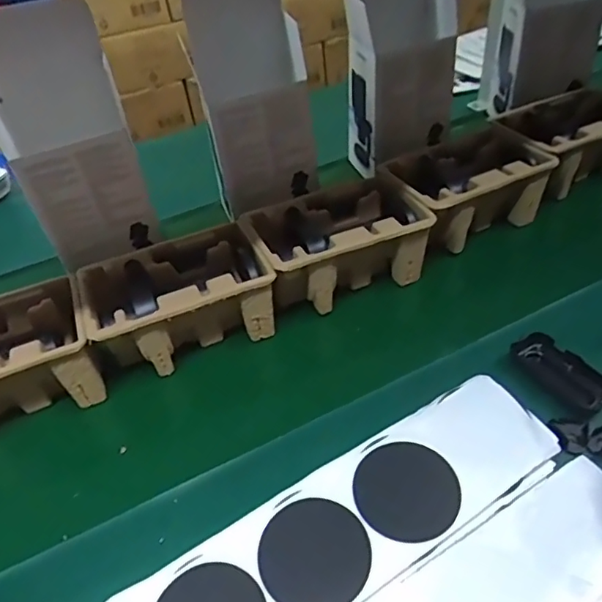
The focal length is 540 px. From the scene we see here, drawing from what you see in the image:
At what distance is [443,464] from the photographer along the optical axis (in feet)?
1.663

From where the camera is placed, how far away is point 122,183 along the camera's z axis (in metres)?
0.749

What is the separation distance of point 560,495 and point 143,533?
0.393 metres

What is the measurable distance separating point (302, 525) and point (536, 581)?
20.1 cm

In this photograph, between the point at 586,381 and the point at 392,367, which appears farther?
the point at 392,367

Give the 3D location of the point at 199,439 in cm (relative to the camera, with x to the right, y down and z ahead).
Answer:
(-14.8, 20.1, 78.3)

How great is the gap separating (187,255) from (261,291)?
5.41 inches

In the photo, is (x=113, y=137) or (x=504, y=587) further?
(x=113, y=137)

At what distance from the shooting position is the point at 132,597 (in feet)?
1.498

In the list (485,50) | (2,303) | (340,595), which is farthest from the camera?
(485,50)

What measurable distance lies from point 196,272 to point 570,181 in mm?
611

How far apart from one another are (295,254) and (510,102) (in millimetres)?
646

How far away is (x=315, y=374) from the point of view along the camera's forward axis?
780mm

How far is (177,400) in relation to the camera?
2.475 feet

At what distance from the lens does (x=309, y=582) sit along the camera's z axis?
1.449 ft

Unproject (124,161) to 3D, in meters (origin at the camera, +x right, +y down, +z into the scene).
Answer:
(-0.242, -0.191, 0.737)

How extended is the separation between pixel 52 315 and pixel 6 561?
361mm

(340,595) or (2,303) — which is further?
(2,303)

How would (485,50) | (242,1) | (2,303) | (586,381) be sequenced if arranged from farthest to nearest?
(485,50) → (242,1) → (2,303) → (586,381)

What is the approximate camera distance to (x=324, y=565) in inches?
17.78

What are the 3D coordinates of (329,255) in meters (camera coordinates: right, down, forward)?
(0.035, -0.055, 0.657)

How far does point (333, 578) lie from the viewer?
44.5cm

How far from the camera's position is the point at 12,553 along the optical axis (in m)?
0.735
